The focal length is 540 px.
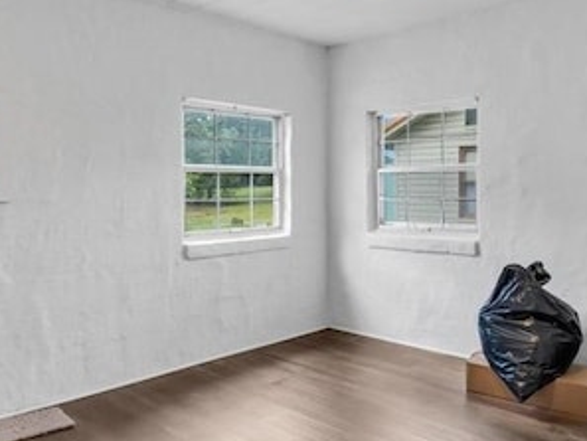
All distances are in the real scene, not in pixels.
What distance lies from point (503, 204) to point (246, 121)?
80.2 inches

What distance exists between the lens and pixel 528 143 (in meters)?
3.43

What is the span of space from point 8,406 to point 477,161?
322cm

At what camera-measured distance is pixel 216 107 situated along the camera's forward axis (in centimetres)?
399

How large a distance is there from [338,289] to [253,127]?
1.57 meters

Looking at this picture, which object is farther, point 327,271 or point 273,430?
point 327,271

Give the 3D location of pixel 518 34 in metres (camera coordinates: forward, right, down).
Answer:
(3.39, 1.51, -1.24)

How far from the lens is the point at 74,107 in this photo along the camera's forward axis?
322 centimetres

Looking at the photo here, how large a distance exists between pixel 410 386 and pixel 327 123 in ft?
7.59

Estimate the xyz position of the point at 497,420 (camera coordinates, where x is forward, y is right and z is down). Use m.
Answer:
(2.84, 1.08, 1.04)

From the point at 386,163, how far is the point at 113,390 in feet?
8.48

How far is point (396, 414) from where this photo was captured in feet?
9.77

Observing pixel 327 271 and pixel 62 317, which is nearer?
pixel 62 317

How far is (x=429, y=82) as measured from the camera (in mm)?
3910

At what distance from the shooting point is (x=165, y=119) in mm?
3633

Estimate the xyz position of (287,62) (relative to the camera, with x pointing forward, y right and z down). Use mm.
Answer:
(4326, -32, -1301)

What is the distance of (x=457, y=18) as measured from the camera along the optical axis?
3713 millimetres

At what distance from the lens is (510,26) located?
3.43 meters

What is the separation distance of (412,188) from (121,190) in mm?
2183

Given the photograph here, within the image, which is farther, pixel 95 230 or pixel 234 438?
pixel 95 230

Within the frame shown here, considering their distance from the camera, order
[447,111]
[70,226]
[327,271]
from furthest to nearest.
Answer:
1. [327,271]
2. [447,111]
3. [70,226]

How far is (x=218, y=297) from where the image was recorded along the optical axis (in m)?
3.99

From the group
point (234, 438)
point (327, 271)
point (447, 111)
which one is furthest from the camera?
point (327, 271)
